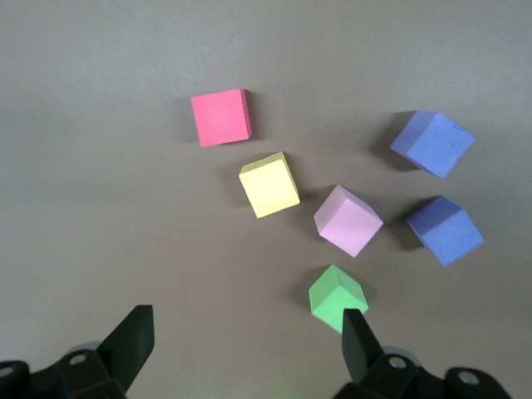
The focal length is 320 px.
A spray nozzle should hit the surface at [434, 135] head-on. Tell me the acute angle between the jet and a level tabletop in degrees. 90 degrees
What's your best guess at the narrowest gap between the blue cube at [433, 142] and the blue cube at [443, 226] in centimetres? 4.9 cm
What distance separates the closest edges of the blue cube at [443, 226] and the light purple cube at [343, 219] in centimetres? 5.7 cm
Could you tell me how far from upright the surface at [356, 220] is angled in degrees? 89 degrees
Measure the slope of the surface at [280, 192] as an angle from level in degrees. 1 degree
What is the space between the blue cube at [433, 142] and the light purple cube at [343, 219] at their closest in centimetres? 7.4 cm
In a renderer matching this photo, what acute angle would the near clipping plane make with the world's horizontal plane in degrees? 18 degrees
